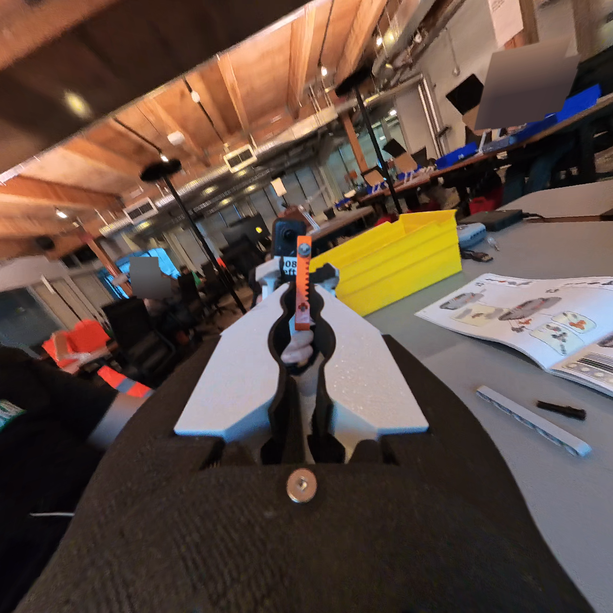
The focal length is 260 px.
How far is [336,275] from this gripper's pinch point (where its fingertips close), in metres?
0.07

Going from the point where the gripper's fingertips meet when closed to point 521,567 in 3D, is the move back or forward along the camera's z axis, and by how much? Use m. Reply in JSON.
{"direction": "back", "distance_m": 0.112}

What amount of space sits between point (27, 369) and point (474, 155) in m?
3.08

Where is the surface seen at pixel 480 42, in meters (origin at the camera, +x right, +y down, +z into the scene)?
(3.013, -4.571, 4.449)

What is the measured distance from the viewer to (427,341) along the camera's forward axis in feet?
1.03

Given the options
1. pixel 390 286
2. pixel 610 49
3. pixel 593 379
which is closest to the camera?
pixel 593 379

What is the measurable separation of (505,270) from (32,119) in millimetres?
4025

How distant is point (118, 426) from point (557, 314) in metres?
0.59

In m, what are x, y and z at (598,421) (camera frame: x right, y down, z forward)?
(0.186, 0.073, 0.164)

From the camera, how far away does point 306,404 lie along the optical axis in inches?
12.30

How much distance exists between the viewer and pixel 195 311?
3524 millimetres

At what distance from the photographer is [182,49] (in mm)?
2401

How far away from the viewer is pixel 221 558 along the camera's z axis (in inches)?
1.63

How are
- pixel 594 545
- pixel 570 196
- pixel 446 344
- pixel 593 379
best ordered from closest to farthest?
pixel 594 545
pixel 593 379
pixel 446 344
pixel 570 196

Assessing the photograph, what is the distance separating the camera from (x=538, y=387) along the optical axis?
0.659 ft

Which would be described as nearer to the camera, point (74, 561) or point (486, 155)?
point (74, 561)

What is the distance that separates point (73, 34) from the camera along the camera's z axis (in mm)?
2163

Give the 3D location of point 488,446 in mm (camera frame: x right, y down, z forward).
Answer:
(43, 33, 60)

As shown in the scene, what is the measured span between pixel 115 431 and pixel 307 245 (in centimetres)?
46.6

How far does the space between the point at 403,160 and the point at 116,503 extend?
3786mm

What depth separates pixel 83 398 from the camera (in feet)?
1.29

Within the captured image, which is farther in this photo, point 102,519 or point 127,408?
point 127,408

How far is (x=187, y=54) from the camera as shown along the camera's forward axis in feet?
7.99

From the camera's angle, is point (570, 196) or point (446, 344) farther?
point (570, 196)

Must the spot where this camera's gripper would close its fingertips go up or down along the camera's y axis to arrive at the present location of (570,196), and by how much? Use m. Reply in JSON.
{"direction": "up", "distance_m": 0.201}

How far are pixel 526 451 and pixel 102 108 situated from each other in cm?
382.9

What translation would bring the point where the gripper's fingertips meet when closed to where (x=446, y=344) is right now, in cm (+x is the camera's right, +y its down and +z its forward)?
(16.1, 5.6, 13.9)
